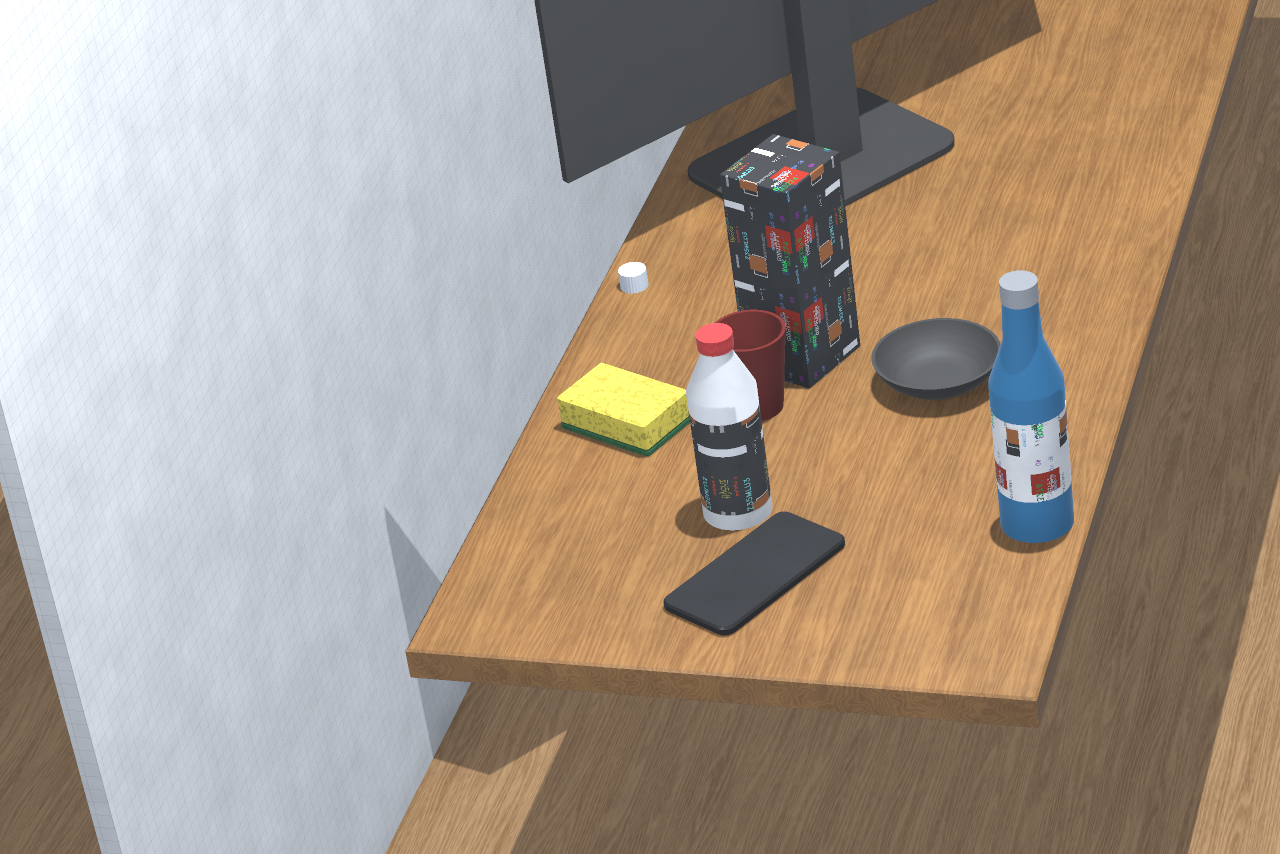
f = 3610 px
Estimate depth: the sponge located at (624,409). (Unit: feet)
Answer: About 10.1 feet
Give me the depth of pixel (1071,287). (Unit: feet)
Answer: About 10.6 feet
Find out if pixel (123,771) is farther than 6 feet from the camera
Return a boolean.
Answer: True
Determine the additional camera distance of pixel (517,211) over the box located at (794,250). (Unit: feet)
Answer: About 3.1 feet
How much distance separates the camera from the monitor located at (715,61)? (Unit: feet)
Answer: About 10.9 feet
